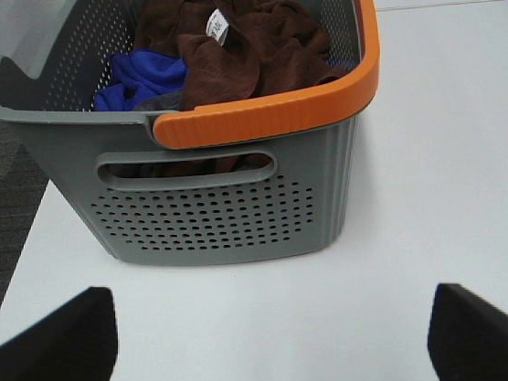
(1) If the blue cloth seen at [138, 77] were pushed a little toward the left edge of the frame, would it get farther from the centre?
Solution: yes
(2) Pushing the blue cloth seen at [138, 77] rightward: does that bring it nearer the image centre?
Solution: yes
